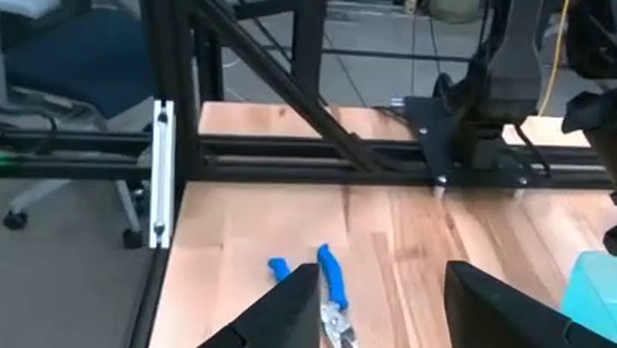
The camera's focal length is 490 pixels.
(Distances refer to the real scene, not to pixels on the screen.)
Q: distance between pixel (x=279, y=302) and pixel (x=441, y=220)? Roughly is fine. Roughly 20 in
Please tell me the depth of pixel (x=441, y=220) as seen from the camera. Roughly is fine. Roughly 22 in
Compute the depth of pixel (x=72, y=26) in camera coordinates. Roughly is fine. Roughly 62 in
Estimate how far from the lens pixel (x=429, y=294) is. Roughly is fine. Roughly 19 in
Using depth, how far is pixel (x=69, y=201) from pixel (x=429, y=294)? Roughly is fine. Roughly 62 in
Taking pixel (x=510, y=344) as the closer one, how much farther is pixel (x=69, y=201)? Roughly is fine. Roughly 65 in
